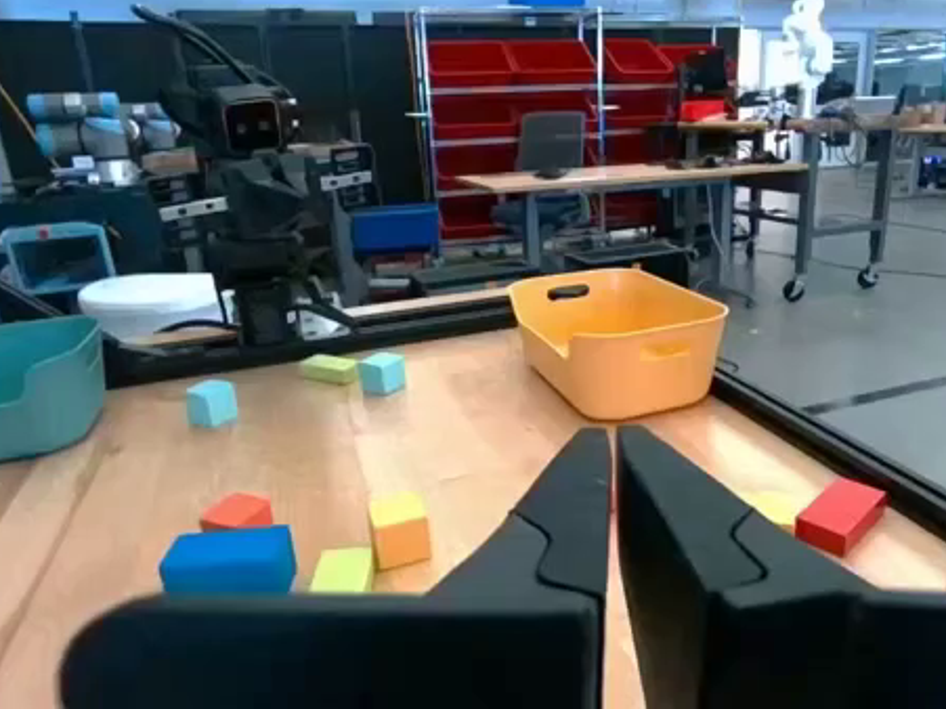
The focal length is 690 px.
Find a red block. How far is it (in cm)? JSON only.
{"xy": [840, 517], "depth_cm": 38.9}
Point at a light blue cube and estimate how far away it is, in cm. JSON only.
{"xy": [210, 397], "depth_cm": 56.7}
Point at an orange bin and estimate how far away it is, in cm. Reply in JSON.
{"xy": [649, 361], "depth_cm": 53.1}
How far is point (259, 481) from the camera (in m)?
0.49
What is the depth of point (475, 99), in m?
3.95
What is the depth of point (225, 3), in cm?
429.8
